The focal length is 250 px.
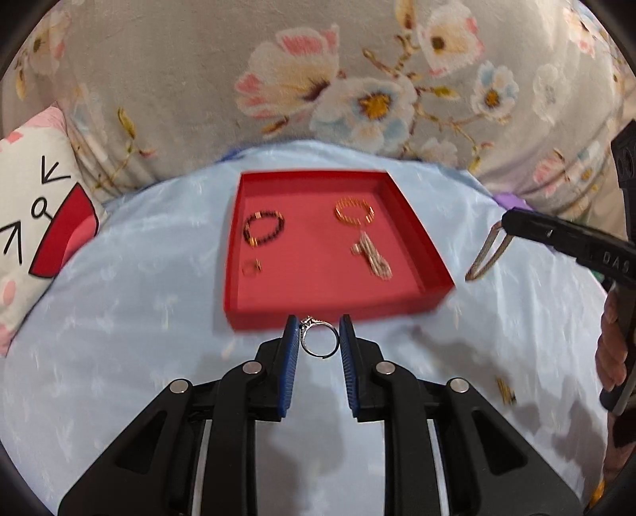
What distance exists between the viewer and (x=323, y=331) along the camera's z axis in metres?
0.245

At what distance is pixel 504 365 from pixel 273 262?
0.322m

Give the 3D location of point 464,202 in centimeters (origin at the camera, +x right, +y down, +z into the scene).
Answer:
(31.0, -11.7, 44.3)

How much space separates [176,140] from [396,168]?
44.1 cm

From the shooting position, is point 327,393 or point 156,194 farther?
point 156,194

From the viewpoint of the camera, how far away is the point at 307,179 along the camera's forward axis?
1.247 ft

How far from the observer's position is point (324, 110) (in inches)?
15.74

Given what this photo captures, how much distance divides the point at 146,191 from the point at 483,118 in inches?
30.21

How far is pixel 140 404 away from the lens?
0.155 metres

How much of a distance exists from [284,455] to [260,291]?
179 millimetres

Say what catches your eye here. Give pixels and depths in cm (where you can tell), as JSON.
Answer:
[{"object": "shallow square red tray", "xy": [413, 238], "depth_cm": 31.9}, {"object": "dark beaded bracelet", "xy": [263, 228]}, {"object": "small stone setting", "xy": [319, 336], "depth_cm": 24.1}, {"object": "gold link bracelet", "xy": [353, 210]}, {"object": "small gold ring", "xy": [253, 268]}, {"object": "pale gold chain strap", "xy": [372, 256]}]

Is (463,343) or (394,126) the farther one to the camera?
(394,126)

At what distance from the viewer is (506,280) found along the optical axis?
32.3cm

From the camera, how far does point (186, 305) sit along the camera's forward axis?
250 millimetres

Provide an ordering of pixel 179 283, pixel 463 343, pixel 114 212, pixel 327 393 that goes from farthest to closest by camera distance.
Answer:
pixel 114 212 > pixel 179 283 > pixel 463 343 > pixel 327 393

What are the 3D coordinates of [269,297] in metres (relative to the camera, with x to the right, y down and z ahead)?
(-0.055, 0.045, 0.271)

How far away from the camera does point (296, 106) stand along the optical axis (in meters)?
0.380

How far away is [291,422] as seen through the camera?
17.4 centimetres
